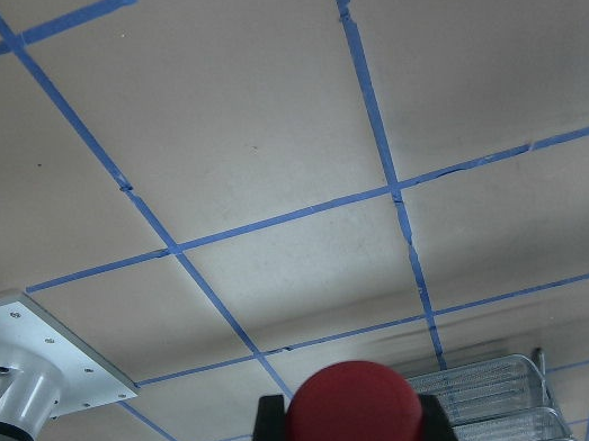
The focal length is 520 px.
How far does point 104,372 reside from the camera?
706 mm

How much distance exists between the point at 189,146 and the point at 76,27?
12.8 cm

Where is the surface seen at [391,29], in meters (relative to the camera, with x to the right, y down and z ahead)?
(0.074, -0.146, 0.403)

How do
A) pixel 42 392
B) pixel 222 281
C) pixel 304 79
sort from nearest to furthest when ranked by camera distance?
1. pixel 304 79
2. pixel 222 281
3. pixel 42 392

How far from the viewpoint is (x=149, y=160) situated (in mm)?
475

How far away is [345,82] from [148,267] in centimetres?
29.9

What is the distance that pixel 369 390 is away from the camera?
14.1 cm

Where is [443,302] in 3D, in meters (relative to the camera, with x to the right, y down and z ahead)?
(0.189, 0.104, 0.659)

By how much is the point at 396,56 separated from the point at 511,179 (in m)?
0.190

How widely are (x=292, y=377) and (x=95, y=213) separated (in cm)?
39.9

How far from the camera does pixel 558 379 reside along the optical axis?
0.829m

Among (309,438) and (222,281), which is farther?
(222,281)

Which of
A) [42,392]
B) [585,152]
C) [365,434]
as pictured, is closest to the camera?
[365,434]

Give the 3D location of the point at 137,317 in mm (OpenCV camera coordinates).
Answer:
(-192, 120, 641)

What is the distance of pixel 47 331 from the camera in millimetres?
630

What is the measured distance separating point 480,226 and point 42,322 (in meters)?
0.514

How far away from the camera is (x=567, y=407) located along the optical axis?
0.909 metres

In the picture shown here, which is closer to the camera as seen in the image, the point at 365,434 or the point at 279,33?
the point at 365,434

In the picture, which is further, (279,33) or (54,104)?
(54,104)

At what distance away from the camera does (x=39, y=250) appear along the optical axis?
0.548 metres

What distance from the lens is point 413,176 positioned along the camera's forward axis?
0.507 m

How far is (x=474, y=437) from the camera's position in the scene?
717 millimetres

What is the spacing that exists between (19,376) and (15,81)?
0.400m
